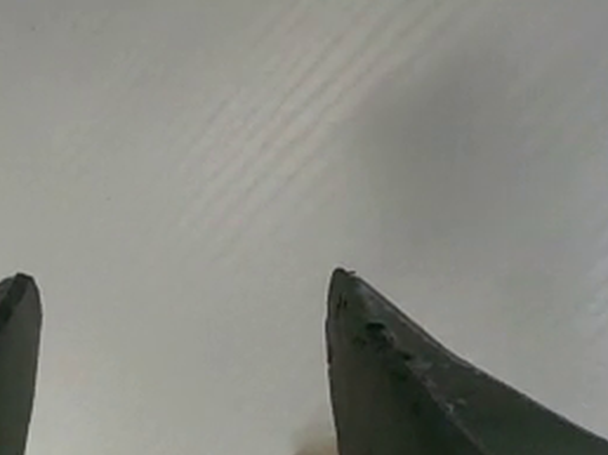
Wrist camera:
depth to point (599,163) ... 24.2 centimeters
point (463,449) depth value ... 8.4 centimeters
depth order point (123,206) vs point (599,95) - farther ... Point (123,206)
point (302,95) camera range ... 25.6 centimeters
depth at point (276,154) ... 26.2 centimeters
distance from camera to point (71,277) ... 28.7 centimeters
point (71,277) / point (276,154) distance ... 7.9 centimeters
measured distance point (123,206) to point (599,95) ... 13.7 centimeters
